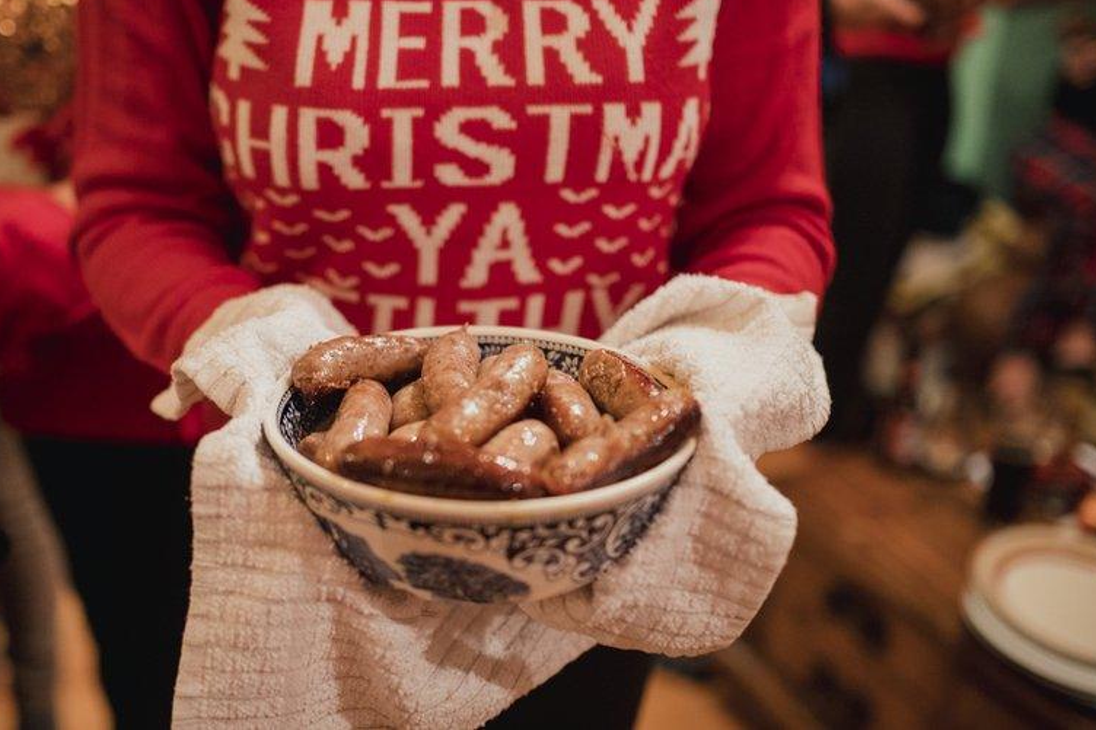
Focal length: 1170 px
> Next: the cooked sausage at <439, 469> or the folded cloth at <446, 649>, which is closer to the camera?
The cooked sausage.
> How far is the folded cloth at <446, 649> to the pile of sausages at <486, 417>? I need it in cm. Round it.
17 cm.
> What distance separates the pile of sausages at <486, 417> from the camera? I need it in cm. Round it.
57 cm.
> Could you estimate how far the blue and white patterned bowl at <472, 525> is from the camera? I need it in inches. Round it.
21 in.
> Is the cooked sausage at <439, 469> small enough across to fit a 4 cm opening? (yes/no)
Yes.
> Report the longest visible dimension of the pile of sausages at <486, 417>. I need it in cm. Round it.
20 cm.
